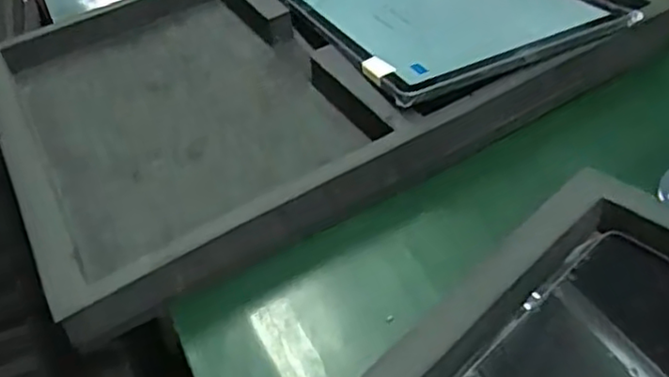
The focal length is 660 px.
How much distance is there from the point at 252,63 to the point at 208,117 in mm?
70

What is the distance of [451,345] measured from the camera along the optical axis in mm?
285

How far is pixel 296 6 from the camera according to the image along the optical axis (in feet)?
1.671

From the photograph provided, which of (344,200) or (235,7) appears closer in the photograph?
(344,200)

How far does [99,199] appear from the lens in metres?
0.399

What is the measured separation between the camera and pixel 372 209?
1.276ft

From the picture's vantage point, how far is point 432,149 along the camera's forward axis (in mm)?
394

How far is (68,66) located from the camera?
513mm

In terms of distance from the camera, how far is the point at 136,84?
0.483m

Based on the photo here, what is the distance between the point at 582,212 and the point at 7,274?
598 mm

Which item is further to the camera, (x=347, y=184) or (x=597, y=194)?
(x=347, y=184)

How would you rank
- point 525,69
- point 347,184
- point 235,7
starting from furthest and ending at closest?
point 235,7, point 525,69, point 347,184

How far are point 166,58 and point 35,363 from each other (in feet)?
1.440

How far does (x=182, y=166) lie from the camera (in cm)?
41.9

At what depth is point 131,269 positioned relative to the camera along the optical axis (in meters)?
0.330

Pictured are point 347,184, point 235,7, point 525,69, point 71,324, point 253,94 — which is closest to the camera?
point 71,324

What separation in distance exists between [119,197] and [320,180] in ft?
0.427

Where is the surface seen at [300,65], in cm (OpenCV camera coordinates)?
(-2.7, -9.5, 50.4)

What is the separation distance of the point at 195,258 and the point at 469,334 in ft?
0.463

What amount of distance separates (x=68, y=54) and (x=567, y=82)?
378mm

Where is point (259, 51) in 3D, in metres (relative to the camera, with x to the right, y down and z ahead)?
(-0.058, -0.107, 0.508)

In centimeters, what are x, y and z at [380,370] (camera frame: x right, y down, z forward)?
(1.8, 7.5, 27.7)

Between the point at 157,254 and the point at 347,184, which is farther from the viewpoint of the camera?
the point at 347,184
